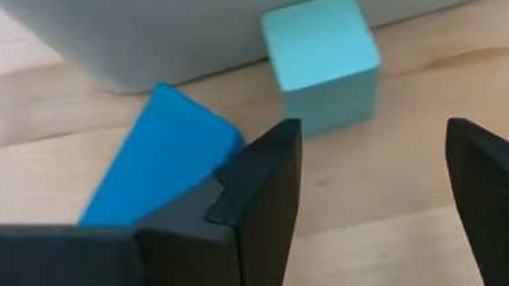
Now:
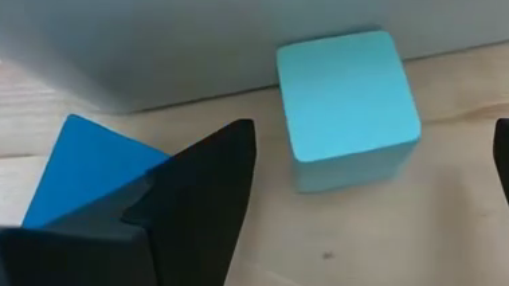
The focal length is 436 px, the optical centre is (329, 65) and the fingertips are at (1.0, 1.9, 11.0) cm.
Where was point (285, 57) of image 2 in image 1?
[268, 21]
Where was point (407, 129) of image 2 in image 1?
[367, 58]
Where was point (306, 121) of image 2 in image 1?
[290, 63]
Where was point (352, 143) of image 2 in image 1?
[326, 75]
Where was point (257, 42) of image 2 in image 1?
[245, 9]
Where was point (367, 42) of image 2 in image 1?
[334, 3]
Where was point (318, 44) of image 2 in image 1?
[295, 9]
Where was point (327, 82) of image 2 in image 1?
[303, 35]
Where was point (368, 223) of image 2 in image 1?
[352, 155]
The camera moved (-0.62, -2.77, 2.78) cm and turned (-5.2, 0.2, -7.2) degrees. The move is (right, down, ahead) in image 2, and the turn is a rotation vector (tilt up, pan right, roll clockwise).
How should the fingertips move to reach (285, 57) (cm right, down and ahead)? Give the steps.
Match in image 1: (268, 21)
Lens distortion: small
Corrected for the turn = (268, 21) rotated by (5.2, -0.2, 7.2) degrees = (274, -27)
Disparity in y = -27 - 57 = -84 px
Pixels from centre = -27 - 65 = -92 px
Depth = (focal length * move down - pixels from centre * move ahead) / disparity = (436 * (-2.77) - (-92) * 2.78) / (-84) = (-1207.72 - (-255.76)) / (-84) = -951.96 / (-84) = 11.3 cm
Right of the camera = (x - centre x) * depth / focal length = (285 - 329) * 11.3 / 436 = -1.1 cm
Down from the camera = (y - centre y) * depth / focal length = (57 - 65) * 11.3 / 436 = -0.2 cm
From the fingertips = (right, down, depth) - fingertips = (-1.1, -0.2, 11.3) - (1.0, 1.9, 11.0) = (-2.1, -2.1, 0.3) cm
Would closing now pinch that exact spot? no
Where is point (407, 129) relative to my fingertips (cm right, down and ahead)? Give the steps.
Match in image 1: (367, 58)
Lens distortion: small
Corrected for the turn = (367, 58) rotated by (5.2, -0.2, 7.2) degrees = (369, 23)
Disparity in y = 23 - 129 = -106 px
Pixels from centre = 23 - 65 = -42 px
Depth = (focal length * move down - pixels from centre * move ahead) / disparity = (436 * (-2.77) - (-42) * 2.78) / (-106) = (-1207.72 - (-116.76)) / (-106) = -1090.96 / (-106) = 10.3 cm
Right of the camera = (x - centre x) * depth / focal length = (407 - 329) * 10.3 / 436 = 1.8 cm
Down from the camera = (y - centre y) * depth / focal length = (129 - 65) * 10.3 / 436 = 1.5 cm
From the fingertips = (right, down, depth) - fingertips = (1.8, 1.5, 10.3) - (1.0, 1.9, 11.0) = (0.8, -0.4, -0.7) cm
Would closing now pinch that exact spot? yes
